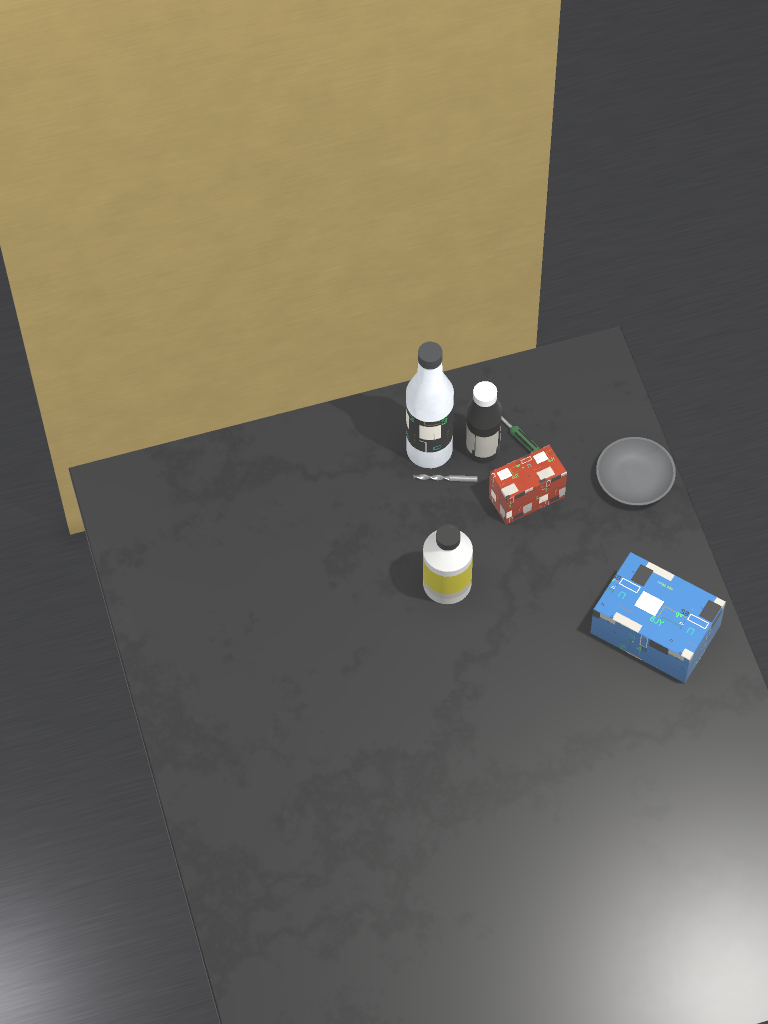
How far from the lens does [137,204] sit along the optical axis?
11.471 ft

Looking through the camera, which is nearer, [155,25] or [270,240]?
[155,25]

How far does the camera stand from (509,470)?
3.298m

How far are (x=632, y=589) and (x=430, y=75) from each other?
751 millimetres

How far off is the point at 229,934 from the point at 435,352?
74.5 centimetres

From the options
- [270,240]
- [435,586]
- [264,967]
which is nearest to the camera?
[264,967]

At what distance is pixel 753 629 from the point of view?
408.6 cm

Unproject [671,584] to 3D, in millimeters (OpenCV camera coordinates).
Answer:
(355, 89, 3215)

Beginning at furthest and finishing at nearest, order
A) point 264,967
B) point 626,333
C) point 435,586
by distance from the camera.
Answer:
point 626,333 → point 435,586 → point 264,967

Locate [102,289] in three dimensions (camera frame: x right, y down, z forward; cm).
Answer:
(-39.3, -31.1, 363.8)

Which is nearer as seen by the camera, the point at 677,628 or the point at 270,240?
the point at 677,628

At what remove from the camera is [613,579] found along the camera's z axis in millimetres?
3219

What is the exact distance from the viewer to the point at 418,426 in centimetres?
329.3

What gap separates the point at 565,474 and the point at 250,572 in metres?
0.418

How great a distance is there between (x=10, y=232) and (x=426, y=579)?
2.448ft

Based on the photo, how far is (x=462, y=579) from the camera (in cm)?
323.4

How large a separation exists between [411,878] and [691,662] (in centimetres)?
43.5

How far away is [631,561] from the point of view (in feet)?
10.601

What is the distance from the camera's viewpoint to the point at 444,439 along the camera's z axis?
10.913ft

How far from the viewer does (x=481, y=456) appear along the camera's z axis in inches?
132.45

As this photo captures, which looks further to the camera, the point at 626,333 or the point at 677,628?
the point at 626,333

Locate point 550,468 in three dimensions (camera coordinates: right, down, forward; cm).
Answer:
(21.1, -5.5, 329.8)

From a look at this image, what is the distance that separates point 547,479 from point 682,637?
274 mm
